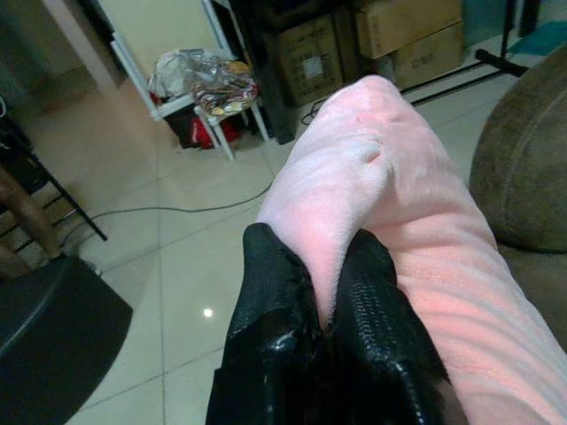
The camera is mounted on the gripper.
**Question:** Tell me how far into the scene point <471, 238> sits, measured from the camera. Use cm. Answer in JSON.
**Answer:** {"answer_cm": 13.3}

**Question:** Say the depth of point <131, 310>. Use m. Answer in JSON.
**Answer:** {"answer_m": 1.228}

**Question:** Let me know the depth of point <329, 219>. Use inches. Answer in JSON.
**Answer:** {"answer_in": 3.0}

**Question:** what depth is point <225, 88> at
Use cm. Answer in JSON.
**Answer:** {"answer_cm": 148.5}

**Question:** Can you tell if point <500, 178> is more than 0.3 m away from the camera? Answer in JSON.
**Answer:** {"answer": true}

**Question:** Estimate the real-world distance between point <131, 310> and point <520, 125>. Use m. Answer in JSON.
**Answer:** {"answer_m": 1.209}

